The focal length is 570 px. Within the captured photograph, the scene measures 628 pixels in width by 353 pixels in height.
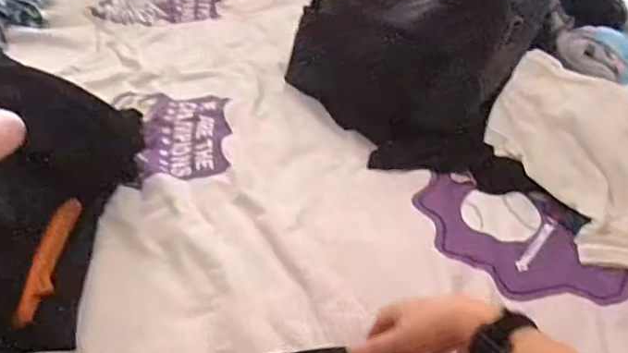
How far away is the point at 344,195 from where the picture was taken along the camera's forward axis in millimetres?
768

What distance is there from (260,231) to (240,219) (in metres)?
0.03

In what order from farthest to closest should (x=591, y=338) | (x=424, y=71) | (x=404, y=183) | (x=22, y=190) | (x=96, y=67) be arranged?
(x=96, y=67) > (x=424, y=71) > (x=404, y=183) > (x=22, y=190) > (x=591, y=338)

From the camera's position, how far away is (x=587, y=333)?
59.1 cm

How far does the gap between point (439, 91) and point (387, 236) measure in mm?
287

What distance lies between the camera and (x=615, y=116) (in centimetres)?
71.1

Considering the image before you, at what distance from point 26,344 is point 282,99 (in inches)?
21.50

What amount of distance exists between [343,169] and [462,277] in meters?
0.23

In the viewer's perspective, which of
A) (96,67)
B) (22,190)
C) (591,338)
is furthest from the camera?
(96,67)

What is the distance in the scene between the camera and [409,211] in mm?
743

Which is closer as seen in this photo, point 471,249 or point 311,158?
point 471,249

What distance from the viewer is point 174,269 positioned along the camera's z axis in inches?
26.57

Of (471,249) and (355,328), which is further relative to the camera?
(471,249)

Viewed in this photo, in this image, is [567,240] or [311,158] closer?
[567,240]

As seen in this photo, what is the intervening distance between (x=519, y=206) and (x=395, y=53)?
1.041 ft

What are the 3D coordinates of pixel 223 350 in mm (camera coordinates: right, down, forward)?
(-91, 176, 603)

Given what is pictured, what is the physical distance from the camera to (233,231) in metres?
0.73

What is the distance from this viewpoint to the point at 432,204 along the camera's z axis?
2.481 ft

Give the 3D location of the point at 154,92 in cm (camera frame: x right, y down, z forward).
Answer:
(-27.1, -14.4, 100.0)

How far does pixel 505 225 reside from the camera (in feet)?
2.35

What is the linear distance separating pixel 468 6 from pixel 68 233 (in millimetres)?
621

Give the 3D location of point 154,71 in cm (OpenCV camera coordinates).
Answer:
(-28.4, -19.0, 104.6)

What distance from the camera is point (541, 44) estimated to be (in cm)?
83.0
